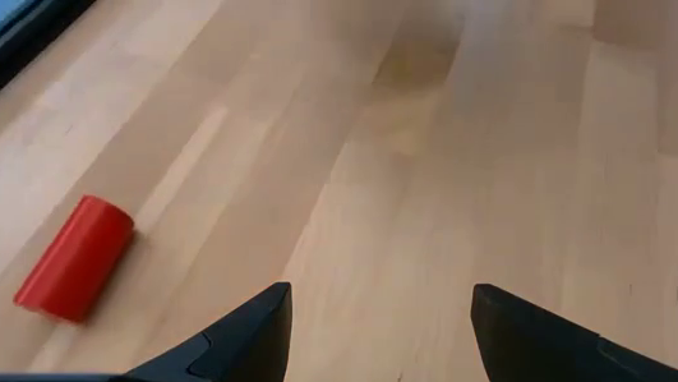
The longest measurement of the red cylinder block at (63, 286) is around 58mm.
